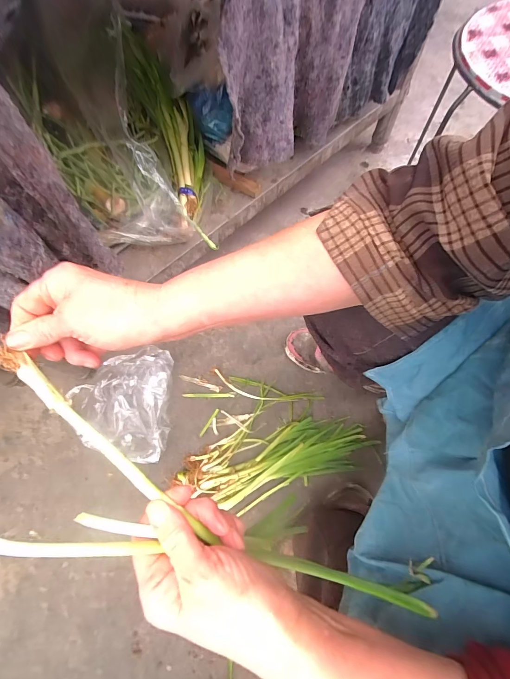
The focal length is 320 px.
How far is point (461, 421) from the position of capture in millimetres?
317

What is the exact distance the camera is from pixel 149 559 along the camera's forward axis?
7.93 inches

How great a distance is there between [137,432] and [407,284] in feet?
2.041

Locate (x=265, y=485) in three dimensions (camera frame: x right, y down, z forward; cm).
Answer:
(2.2, 30.4, 66.8)

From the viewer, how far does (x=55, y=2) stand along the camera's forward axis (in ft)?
1.747

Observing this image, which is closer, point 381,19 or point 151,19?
point 381,19

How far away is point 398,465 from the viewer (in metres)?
0.372

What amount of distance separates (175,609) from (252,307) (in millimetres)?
195

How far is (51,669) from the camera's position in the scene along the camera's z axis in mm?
587

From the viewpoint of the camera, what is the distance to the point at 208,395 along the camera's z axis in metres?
0.744

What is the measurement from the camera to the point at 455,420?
0.320 meters

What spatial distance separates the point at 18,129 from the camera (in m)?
0.300

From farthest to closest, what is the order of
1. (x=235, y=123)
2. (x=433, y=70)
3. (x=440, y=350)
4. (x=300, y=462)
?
(x=433, y=70) > (x=300, y=462) > (x=235, y=123) > (x=440, y=350)

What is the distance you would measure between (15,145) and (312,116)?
1.741 ft

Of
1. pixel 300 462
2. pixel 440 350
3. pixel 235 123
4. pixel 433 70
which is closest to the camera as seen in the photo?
pixel 440 350

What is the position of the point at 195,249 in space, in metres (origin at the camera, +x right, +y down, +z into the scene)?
(-0.125, -0.190, 0.678)

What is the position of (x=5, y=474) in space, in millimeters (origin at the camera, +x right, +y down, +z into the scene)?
(-546, 297, 700)

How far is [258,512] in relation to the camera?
0.665 meters

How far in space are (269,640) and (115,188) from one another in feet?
2.324

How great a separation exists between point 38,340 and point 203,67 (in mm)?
579

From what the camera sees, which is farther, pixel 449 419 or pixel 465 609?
pixel 449 419

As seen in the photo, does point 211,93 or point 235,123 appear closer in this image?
point 235,123

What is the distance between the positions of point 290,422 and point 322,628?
20.42 inches
